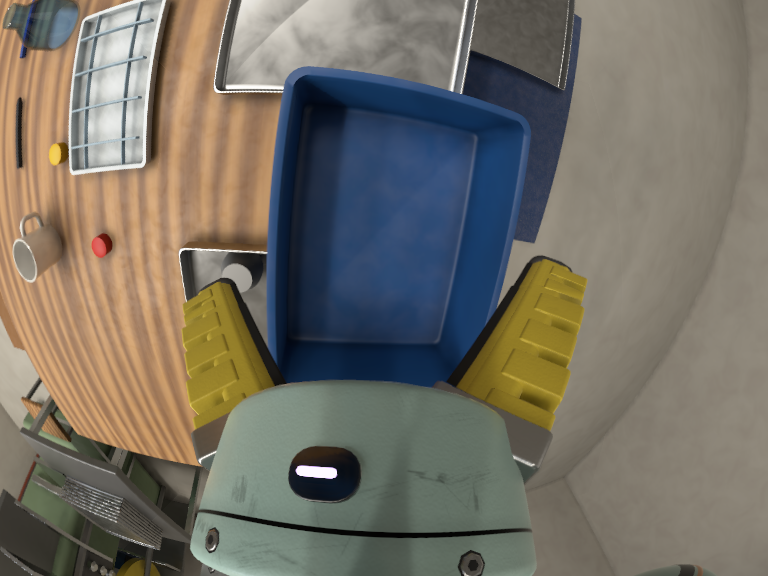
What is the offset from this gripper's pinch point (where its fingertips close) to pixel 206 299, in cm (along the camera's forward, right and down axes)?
(-1.9, -6.4, 0.1)

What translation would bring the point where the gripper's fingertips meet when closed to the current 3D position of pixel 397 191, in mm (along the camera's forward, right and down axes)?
(312, 22, -146)

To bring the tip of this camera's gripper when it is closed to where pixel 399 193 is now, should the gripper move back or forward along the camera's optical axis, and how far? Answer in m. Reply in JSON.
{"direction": "forward", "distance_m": 0.313}

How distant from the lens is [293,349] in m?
0.455

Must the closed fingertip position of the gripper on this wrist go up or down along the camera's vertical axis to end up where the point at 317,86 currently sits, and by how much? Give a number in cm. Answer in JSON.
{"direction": "up", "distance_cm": 23.1}

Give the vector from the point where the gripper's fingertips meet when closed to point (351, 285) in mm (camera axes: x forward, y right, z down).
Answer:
(349, -48, -8)

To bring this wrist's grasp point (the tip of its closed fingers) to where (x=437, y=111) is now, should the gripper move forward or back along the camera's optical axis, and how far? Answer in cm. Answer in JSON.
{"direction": "forward", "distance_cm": 22.0}

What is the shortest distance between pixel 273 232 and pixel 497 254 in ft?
0.896

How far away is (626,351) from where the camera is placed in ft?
7.413

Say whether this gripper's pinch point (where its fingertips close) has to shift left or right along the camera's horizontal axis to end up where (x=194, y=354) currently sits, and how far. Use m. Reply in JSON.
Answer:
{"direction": "left", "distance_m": 0.054}

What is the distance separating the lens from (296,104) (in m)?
0.291

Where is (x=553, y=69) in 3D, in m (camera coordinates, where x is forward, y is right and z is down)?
(1.001, 0.795, -1.025)

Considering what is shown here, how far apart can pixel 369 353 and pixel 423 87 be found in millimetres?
386

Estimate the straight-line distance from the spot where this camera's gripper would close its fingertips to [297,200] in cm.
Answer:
33.8

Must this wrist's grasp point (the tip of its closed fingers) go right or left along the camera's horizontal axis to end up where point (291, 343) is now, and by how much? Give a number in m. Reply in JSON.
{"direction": "left", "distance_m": 0.148}

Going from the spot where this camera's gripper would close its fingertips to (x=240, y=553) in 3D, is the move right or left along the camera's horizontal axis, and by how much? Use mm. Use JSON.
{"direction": "left", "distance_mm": 16}

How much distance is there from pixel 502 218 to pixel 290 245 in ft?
0.976

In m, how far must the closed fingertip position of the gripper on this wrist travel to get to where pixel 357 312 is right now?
0.371

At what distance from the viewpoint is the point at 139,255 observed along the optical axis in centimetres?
41.7

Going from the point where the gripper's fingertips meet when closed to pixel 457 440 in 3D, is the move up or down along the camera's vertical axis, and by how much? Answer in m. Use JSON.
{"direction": "down", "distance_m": 0.019}
